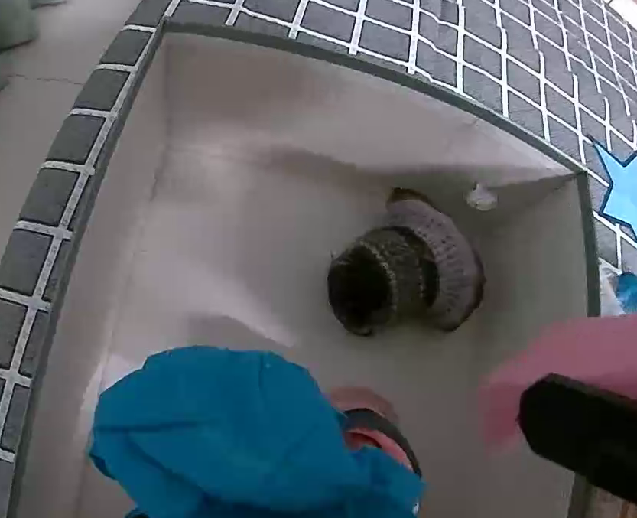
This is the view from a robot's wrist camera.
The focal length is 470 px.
The camera's distance to the spot at pixel <53, 359> comes out to 12.0 cm.
The spot at pixel <144, 216> is at a depth of 23.2 cm.
The estimated depth of the spot at pixel <225, 258> from the camera is 23.7 cm.
